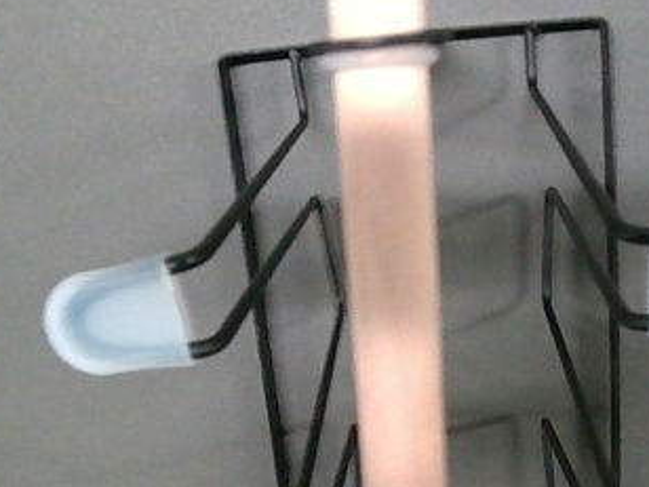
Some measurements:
Given 10 inches, is the wooden rod at pixel column 392, row 283 nearer the camera than that?
yes

Given 21 inches, is the spot at column 47, row 256 nearer the camera than that?
yes

Given 9 inches, is the spot at column 100, row 306 nearer the camera than that?
yes

Given 5 inches, is the spot at column 437, row 117 nearer the camera than that?
no

Given 5.8 inches, is the spot at column 631, row 13 nearer the camera than that?
no

